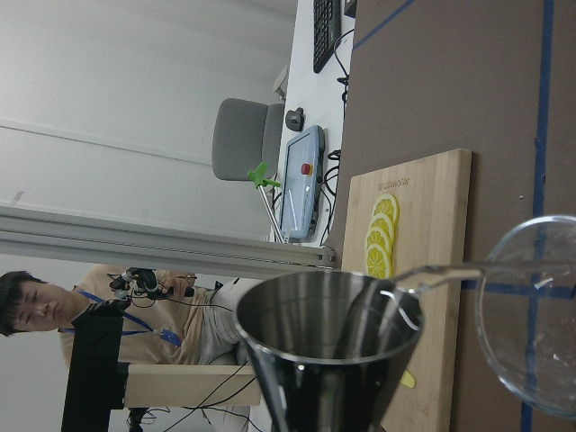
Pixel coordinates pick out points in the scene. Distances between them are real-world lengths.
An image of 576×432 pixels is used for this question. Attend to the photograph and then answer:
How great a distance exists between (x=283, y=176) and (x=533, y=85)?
0.97 meters

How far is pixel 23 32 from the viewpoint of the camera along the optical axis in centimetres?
233.4

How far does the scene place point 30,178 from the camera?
227.5cm

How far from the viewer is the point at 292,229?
3.769 feet

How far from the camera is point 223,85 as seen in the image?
2.71 m

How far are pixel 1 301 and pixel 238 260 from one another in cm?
116.5

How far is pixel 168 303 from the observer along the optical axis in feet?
5.48

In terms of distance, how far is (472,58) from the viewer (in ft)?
1.53

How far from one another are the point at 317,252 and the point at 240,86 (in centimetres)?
228.6

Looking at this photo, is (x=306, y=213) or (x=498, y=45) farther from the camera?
(x=306, y=213)

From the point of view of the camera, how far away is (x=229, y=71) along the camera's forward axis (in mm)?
2735

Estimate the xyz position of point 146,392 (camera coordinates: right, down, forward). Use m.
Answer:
(-0.403, 0.495, 1.184)

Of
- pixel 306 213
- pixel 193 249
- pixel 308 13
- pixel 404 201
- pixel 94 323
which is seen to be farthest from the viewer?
pixel 308 13

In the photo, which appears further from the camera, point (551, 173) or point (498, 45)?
point (498, 45)

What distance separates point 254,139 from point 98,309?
47.52 inches

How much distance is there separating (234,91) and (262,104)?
25.98 inches

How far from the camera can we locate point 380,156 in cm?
62.3

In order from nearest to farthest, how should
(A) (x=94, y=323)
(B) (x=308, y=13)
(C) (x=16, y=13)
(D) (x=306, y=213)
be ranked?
1. (D) (x=306, y=213)
2. (A) (x=94, y=323)
3. (B) (x=308, y=13)
4. (C) (x=16, y=13)

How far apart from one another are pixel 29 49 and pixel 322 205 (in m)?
2.21

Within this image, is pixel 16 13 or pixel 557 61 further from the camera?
pixel 16 13

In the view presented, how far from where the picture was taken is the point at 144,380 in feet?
3.89

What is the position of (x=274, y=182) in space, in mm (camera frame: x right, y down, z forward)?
(-47, -117, 1357)

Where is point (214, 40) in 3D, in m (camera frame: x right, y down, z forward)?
(-0.479, -1.157, 2.715)
